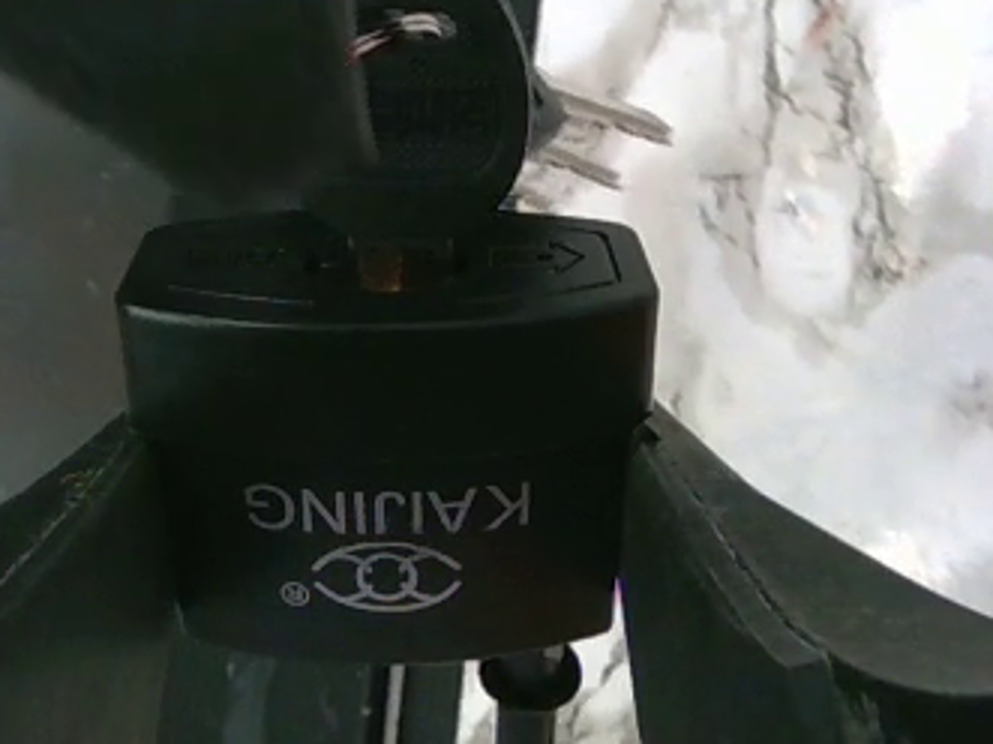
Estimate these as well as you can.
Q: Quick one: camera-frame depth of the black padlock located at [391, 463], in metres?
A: The camera is 0.122 metres from the black padlock located at [391, 463].
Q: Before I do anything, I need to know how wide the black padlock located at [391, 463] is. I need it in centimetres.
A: Something like 5.4 centimetres.
